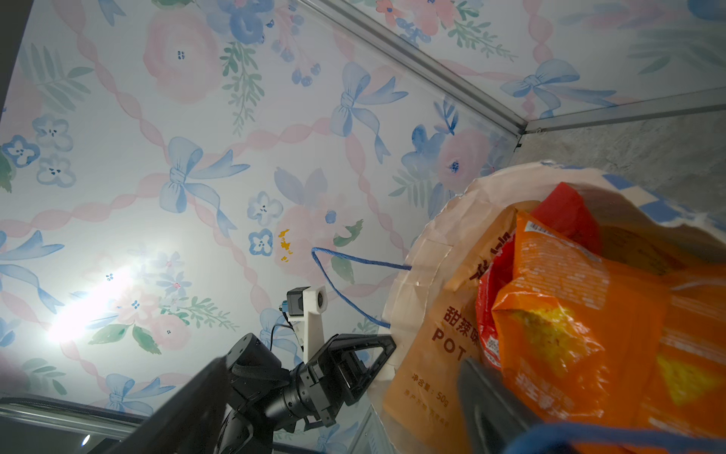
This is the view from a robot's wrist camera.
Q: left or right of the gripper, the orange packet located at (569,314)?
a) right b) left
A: a)
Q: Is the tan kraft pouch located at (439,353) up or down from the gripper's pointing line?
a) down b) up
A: a)
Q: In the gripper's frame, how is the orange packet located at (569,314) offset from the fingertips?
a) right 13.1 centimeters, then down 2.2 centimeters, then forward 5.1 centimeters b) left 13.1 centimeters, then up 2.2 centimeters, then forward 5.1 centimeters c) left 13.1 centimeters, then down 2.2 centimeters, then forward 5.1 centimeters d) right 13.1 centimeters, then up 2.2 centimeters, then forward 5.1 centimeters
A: a)
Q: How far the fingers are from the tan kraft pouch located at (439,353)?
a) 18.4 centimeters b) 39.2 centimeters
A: a)
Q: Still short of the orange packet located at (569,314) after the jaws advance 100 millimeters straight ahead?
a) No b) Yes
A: a)
